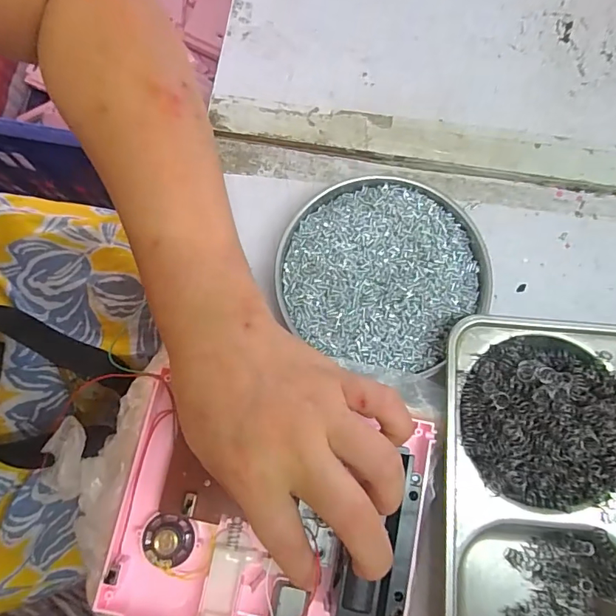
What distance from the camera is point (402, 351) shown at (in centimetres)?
29.7

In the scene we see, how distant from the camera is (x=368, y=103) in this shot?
1.134 feet

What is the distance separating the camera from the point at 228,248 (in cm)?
25.2

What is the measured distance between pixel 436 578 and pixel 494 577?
1.41 inches

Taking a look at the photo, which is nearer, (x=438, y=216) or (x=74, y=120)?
(x=74, y=120)

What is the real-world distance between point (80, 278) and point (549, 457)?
356 mm

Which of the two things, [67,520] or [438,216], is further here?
[67,520]

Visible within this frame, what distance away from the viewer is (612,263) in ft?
1.078

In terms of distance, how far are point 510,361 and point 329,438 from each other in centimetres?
12.7

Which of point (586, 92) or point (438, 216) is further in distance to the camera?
point (586, 92)

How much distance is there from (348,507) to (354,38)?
1.081ft

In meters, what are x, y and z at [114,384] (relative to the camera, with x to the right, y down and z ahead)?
(-0.164, 0.065, 0.399)

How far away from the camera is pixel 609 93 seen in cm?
34.8

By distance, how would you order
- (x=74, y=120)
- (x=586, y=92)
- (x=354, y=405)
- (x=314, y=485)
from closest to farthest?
1. (x=314, y=485)
2. (x=354, y=405)
3. (x=74, y=120)
4. (x=586, y=92)

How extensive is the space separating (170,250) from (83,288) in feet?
0.603

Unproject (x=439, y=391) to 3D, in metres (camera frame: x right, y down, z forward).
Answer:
(0.078, 0.050, 0.281)

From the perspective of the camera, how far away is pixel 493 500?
267mm

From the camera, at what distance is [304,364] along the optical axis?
239mm

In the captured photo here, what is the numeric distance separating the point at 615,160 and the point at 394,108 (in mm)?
161

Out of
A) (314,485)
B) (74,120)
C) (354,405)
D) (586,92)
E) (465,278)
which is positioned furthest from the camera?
(586,92)

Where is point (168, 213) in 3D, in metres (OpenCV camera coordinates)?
(-0.069, -0.047, 0.234)

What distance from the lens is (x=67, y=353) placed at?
0.355 metres

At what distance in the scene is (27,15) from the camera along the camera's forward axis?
0.789ft
